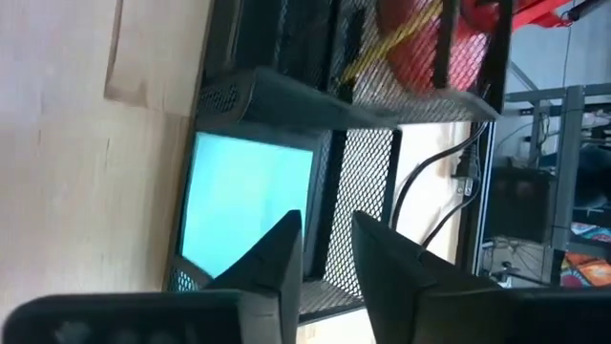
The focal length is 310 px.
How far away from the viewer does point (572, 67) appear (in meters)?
3.755

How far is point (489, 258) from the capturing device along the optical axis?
2.800 metres

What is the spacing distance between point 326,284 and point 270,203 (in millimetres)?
65

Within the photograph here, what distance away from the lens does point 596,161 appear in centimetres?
224.2

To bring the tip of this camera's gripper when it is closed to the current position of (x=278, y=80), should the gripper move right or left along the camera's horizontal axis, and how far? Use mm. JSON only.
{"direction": "left", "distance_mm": 21}

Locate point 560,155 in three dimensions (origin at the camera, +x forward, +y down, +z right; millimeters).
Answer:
(2296, -105, 1912)

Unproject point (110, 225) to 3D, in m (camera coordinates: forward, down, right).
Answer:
(0.133, 0.024, -0.084)

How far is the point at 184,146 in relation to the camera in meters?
0.152

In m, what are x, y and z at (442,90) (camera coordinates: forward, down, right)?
(0.115, -0.029, 0.051)

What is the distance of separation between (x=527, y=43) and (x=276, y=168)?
12.082ft

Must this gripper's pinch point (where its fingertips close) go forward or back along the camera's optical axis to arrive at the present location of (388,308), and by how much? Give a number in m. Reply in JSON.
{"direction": "back", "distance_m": 0.034}

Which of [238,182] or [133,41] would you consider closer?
[133,41]

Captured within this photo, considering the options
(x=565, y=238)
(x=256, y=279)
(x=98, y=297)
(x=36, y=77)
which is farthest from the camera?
(x=565, y=238)

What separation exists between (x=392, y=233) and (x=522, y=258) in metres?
3.764

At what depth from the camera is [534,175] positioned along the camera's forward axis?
7.104ft

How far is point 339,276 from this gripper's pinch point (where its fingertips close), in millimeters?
101

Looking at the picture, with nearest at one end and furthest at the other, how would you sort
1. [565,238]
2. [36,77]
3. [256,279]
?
[256,279] < [36,77] < [565,238]

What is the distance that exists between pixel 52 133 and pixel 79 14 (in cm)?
4.8

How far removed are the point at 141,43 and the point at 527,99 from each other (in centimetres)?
324.3

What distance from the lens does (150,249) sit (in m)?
0.144

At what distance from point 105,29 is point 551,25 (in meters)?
0.291

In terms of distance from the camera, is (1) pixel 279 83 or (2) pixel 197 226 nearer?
(1) pixel 279 83

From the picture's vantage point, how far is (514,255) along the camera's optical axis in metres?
2.974

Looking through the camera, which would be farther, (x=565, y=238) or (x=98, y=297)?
(x=565, y=238)

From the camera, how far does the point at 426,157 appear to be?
30.0 cm

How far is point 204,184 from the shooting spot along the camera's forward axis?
0.156m

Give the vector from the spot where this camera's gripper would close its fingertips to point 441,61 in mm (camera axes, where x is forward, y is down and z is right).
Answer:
(5, -58, 40)
